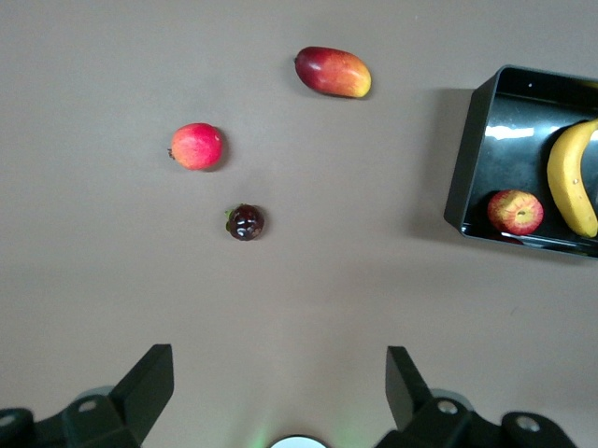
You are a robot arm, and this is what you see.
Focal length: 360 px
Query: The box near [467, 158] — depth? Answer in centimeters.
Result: Depth: 54.7 cm.
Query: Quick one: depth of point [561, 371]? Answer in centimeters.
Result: Estimated at 65.8 cm.
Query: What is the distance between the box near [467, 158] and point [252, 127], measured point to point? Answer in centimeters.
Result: Roughly 34.8 cm.
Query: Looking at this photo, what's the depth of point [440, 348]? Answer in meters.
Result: I'd say 0.663 m.
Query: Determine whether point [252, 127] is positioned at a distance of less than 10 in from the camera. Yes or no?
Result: No.
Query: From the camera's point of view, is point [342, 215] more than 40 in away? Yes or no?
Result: No.
